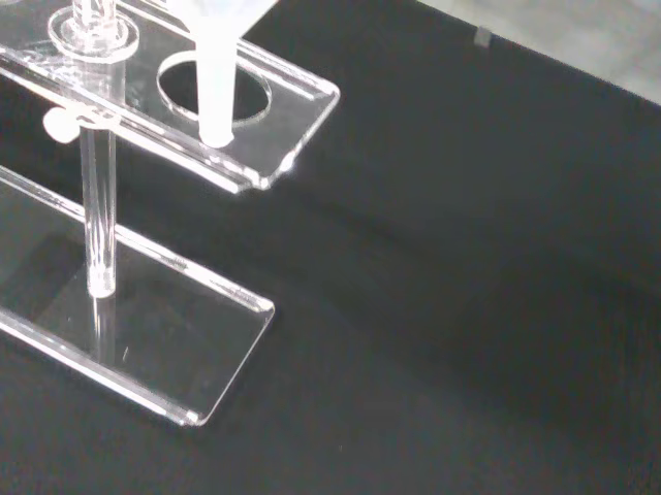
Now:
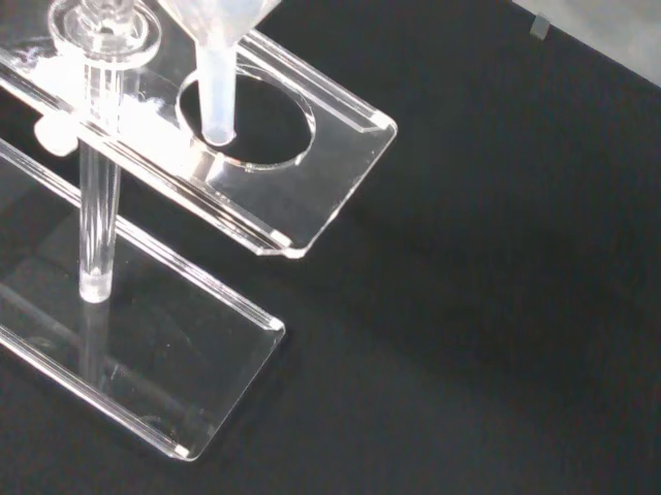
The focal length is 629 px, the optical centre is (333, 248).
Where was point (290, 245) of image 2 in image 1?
[258, 177]
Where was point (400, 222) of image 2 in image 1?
[372, 213]
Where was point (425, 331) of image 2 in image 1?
[403, 304]
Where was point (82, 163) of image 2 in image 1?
[82, 158]
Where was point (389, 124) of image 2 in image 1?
[334, 90]
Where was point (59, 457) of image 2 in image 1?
[81, 429]
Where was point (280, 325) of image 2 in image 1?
[270, 305]
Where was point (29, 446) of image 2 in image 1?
[53, 421]
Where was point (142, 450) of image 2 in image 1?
[154, 418]
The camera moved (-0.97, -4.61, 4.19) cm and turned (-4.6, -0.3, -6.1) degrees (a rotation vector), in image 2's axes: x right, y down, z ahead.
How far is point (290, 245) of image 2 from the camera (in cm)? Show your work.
Same point in image 1: (258, 177)
Lens distortion: small
Without the rotation = (258, 177) rotated by (4.6, 0.3, 6.1) degrees = (271, 118)
Parallax in y = 118 - 245 = -127 px
Pixels from centre = 118 - 248 = -130 px
Depth = (focal length * move down - pixels from centre * move ahead) / parallax = (629 * (-4.61) - (-130) * 4.19) / (-127) = (-2899.69 - (-544.7)) / (-127) = -2354.99 / (-127) = 18.5 cm
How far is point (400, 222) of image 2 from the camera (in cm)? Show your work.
Same point in image 1: (372, 213)
Lens distortion: small
Without the rotation = (372, 213) rotated by (4.6, 0.3, 6.1) degrees = (382, 167)
Parallax in y = 167 - 222 = -55 px
Pixels from centre = 167 - 248 = -81 px
Depth = (focal length * move down - pixels from centre * move ahead) / parallax = (629 * (-4.61) - (-81) * 4.19) / (-55) = (-2899.69 - (-339.39)) / (-55) = -2560.3 / (-55) = 46.6 cm
